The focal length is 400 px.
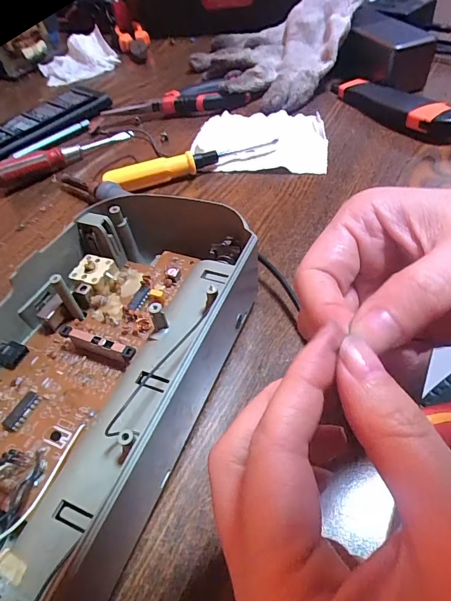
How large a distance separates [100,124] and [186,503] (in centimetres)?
39.1

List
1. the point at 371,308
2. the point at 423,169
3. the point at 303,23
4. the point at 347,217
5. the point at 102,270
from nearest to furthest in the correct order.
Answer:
the point at 371,308, the point at 347,217, the point at 102,270, the point at 423,169, the point at 303,23

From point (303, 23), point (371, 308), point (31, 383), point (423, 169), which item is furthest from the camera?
point (303, 23)

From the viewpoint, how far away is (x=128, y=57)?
562 millimetres

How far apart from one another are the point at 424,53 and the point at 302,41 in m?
0.132

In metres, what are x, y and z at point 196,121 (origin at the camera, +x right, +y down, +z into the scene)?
(-0.032, -0.194, 0.431)

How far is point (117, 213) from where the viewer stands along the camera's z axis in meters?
0.251

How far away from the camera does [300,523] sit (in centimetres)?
8.4

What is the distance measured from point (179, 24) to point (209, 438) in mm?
778

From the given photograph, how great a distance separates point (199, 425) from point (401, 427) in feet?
0.438

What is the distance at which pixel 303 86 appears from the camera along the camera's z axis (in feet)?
1.383

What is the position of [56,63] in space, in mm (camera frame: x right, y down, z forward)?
(-242, -340, 568)

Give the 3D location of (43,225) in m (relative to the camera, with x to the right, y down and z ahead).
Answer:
(-0.152, -0.063, 0.333)

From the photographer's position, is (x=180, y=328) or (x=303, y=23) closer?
(x=180, y=328)

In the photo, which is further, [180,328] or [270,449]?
[180,328]

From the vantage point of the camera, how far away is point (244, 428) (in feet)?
0.381

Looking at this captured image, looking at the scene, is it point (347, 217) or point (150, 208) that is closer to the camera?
point (347, 217)

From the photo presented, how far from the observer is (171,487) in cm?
18.9

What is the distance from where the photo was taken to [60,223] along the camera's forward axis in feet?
1.083

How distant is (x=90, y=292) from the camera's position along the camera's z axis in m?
0.234

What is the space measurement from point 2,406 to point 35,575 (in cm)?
8.8

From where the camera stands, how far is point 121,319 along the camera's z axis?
230mm
